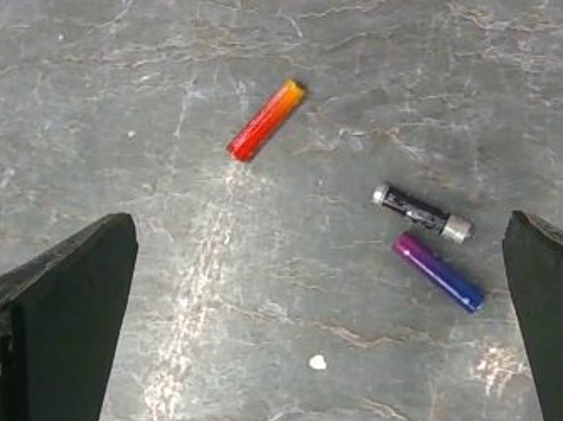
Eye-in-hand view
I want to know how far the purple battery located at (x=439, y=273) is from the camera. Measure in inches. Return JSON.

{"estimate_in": 10.8}

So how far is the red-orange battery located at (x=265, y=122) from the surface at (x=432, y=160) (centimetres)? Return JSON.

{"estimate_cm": 7.5}

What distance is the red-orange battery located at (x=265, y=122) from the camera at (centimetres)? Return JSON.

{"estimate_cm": 29.1}

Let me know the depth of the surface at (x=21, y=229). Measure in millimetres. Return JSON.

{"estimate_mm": 326}

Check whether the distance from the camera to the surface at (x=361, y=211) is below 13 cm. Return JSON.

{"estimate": false}

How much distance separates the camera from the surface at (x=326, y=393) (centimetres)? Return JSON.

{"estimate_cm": 29.1}

